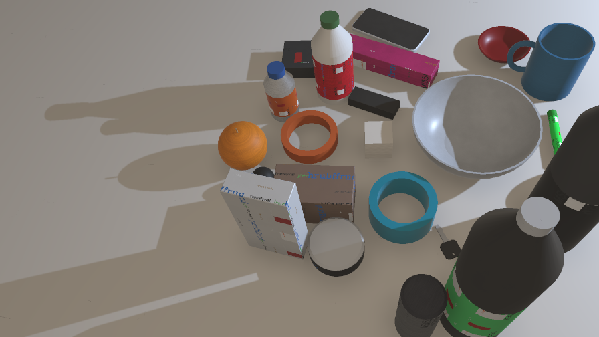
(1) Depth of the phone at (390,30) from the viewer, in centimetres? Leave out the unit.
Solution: 94.9
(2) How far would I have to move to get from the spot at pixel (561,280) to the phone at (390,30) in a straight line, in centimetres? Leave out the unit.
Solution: 55.3
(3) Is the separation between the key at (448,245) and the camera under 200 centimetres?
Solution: yes
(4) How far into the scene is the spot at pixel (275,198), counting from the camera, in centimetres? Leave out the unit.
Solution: 58.1
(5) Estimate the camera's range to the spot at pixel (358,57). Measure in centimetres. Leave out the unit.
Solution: 89.7
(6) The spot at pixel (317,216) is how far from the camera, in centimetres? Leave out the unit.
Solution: 72.9
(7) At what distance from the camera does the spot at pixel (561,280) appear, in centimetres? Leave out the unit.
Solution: 66.4
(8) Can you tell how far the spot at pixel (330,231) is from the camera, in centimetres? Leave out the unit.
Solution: 70.6
